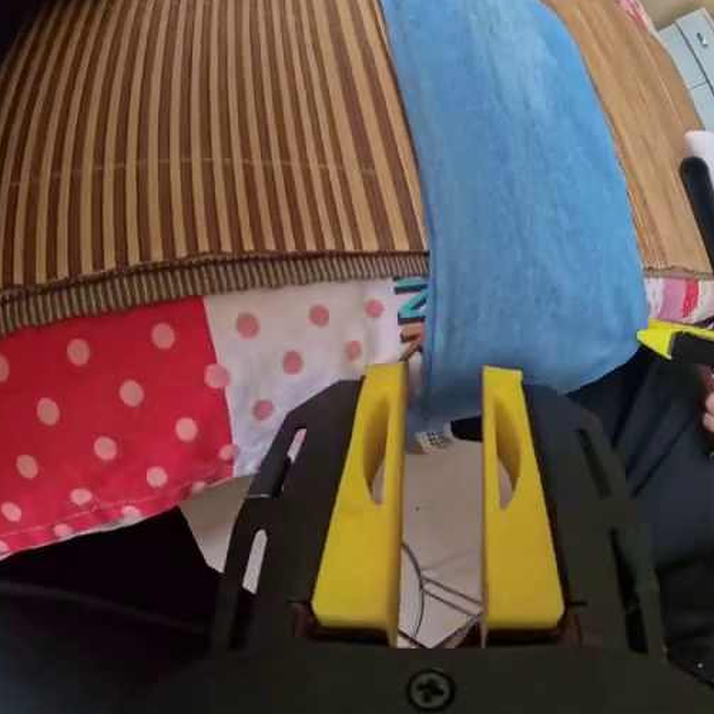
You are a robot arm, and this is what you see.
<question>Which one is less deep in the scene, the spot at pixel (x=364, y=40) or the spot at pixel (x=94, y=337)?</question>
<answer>The spot at pixel (x=94, y=337) is nearer the lens.</answer>
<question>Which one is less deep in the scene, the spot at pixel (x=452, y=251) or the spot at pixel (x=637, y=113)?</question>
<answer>The spot at pixel (x=452, y=251) is nearer the lens.</answer>
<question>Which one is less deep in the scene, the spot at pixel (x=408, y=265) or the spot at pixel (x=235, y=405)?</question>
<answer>The spot at pixel (x=235, y=405) is nearer the lens.</answer>
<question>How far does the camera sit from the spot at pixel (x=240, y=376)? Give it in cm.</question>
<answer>Estimated at 17.8 centimetres.</answer>
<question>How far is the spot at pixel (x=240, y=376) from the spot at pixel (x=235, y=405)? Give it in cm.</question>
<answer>1.3 centimetres or so.</answer>
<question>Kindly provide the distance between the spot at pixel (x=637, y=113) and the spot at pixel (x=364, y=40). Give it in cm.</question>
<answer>67.4 centimetres</answer>
